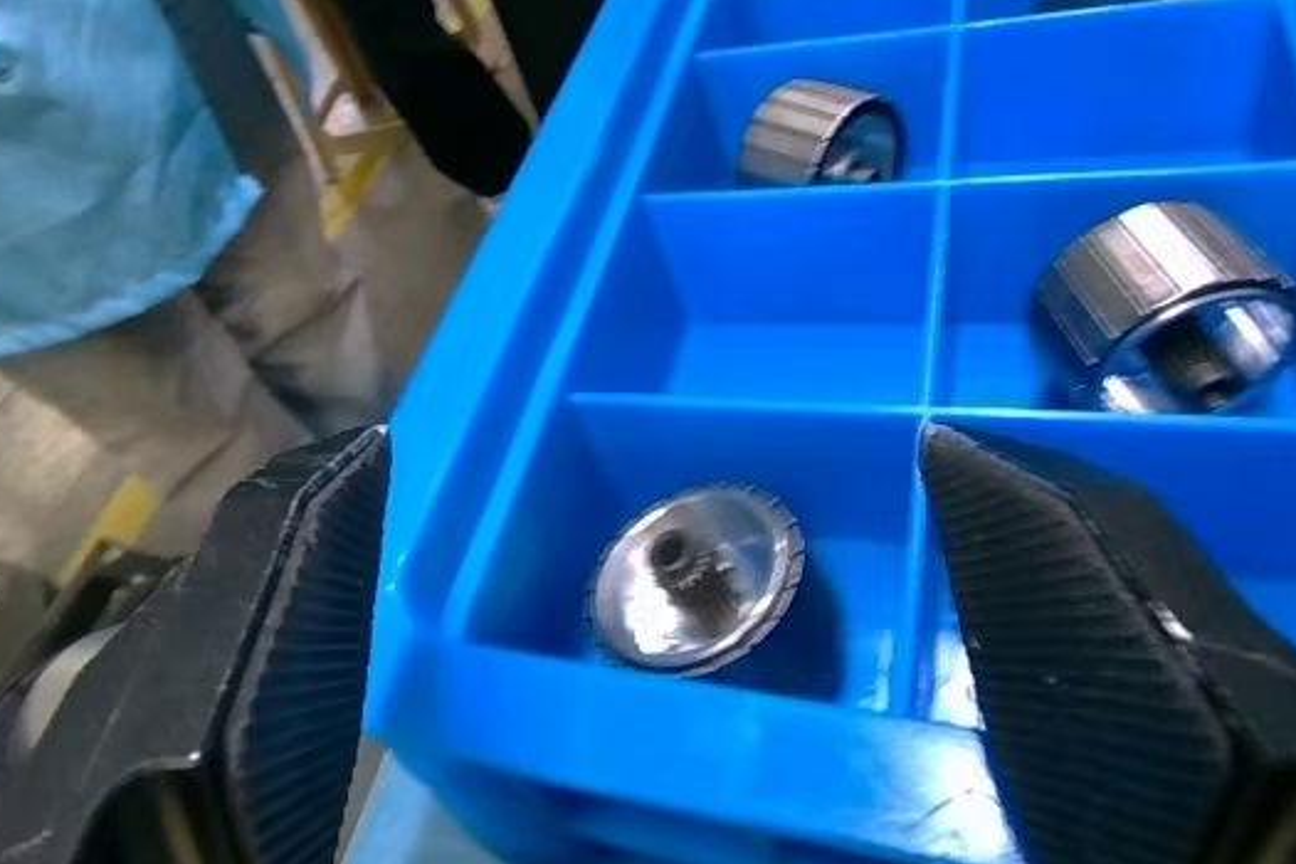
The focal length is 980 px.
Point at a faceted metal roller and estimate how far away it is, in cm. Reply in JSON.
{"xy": [815, 132], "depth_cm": 17.8}
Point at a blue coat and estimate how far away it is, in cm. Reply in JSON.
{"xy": [25, 104], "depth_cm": 59.0}
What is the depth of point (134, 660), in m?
0.07
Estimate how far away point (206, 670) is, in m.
0.07
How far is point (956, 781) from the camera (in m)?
0.09
